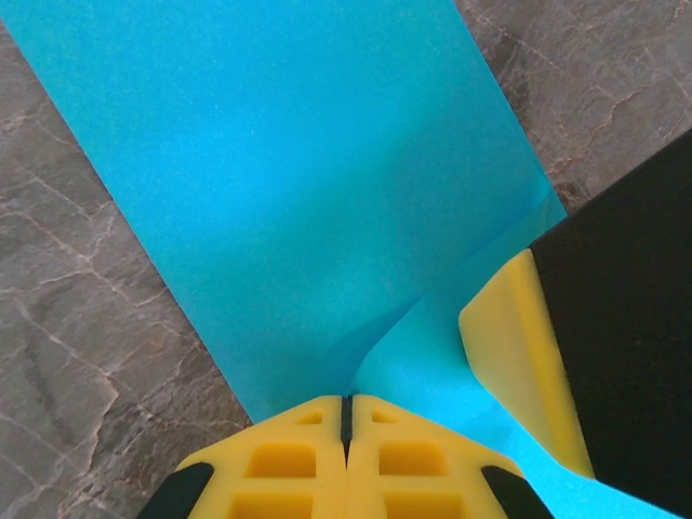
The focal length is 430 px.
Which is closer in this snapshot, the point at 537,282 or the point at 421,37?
the point at 537,282

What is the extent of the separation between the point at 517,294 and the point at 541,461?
2.48 inches

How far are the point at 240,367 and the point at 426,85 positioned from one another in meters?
0.080

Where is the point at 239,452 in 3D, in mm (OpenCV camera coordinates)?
(-16, 30, 67)

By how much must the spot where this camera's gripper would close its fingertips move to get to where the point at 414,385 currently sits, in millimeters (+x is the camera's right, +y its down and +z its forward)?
(16, -6, 6)

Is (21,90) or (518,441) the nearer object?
(21,90)

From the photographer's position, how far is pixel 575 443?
6.3 cm

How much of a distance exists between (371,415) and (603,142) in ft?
0.325

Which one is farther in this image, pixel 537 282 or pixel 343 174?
pixel 343 174

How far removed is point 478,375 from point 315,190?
55 mm

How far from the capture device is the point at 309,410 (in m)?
0.082

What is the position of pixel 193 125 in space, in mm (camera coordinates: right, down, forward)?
(-32, -29, 91)

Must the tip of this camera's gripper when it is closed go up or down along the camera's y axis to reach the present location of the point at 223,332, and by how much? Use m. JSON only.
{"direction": "up", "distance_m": 0.019}

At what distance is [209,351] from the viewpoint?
0.090m

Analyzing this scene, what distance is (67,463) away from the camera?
0.271 ft

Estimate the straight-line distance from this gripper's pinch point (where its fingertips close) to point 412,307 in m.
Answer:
0.029

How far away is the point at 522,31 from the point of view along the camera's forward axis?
114 mm

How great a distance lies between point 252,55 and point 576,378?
90 mm

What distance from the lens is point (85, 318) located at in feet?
0.279

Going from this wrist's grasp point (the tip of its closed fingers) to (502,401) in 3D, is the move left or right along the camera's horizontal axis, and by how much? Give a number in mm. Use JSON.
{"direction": "right", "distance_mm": 31}

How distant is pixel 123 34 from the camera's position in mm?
88

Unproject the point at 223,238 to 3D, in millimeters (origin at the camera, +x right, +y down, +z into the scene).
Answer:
(-25, -5, 91)

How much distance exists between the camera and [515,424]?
0.345 feet

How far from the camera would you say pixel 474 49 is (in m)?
0.108

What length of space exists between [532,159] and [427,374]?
0.062 m
